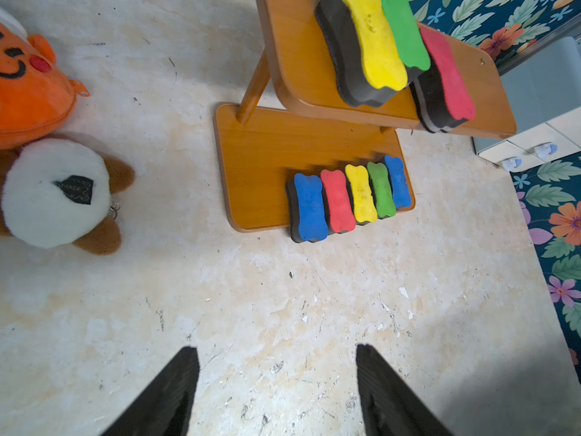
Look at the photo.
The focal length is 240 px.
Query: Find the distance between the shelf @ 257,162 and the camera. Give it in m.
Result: About 0.27 m.
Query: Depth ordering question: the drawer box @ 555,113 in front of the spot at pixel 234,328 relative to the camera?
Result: No.
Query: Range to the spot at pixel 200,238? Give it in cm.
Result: 23 cm.
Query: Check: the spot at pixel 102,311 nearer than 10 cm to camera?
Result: No.
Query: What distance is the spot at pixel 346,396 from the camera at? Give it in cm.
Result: About 27 cm.
